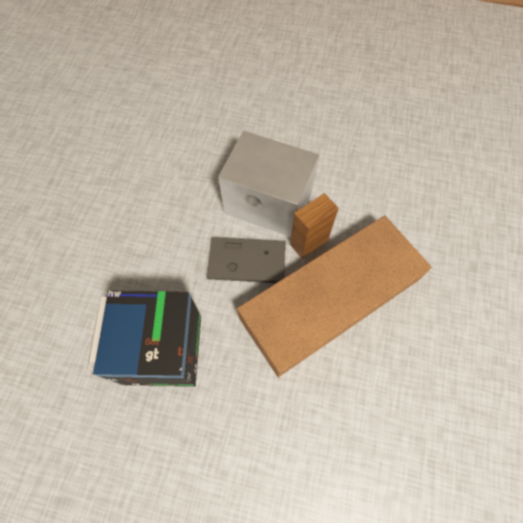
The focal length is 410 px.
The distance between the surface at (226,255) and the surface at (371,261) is 15.7 centimetres.
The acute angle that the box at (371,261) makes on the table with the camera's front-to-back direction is 57°.
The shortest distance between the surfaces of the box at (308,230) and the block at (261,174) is 0.5 centimetres.
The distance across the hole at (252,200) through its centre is 2.1 centimetres.
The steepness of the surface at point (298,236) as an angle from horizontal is 90°.
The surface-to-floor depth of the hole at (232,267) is 0.4 centimetres.
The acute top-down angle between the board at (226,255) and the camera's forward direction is 86°.
